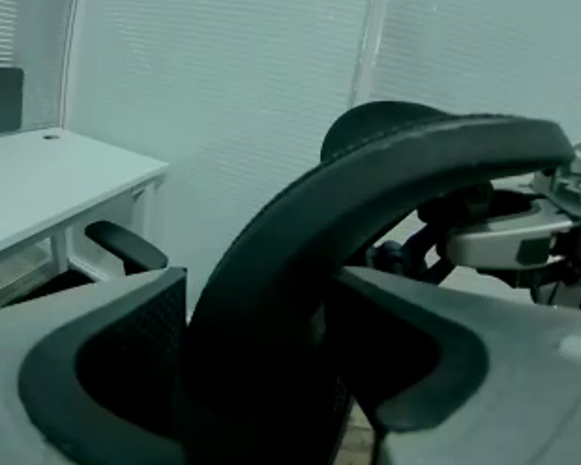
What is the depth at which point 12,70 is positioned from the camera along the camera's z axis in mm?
585

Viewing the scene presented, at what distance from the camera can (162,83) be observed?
0.806 m

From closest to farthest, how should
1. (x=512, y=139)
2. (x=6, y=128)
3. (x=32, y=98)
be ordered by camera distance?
(x=512, y=139) < (x=6, y=128) < (x=32, y=98)

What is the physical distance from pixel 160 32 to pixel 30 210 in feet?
2.303

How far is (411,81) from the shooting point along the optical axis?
733mm

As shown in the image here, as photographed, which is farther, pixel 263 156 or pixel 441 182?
pixel 263 156

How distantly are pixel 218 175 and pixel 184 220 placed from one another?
9.29 inches

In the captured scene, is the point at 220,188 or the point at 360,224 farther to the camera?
the point at 220,188

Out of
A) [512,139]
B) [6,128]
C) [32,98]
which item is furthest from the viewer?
[32,98]

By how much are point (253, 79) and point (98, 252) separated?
3.599 ft

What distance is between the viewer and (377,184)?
71 mm

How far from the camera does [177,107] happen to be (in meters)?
0.840

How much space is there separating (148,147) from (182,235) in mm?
360

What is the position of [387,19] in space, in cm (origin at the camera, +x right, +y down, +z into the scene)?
(30.8, -59.4, 65.4)

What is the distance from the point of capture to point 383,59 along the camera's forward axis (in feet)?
2.331

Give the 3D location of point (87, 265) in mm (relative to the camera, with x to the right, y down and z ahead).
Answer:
(-1001, 228, 1274)

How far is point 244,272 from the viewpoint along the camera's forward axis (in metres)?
0.083

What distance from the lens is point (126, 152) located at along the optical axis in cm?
88.9

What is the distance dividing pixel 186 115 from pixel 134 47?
0.332 m

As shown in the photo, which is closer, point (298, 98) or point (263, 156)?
point (298, 98)

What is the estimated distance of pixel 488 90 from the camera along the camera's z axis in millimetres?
716

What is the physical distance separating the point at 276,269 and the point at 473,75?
0.954 meters

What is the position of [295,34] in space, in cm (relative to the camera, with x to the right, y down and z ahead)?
(2.7, -57.5, 69.7)
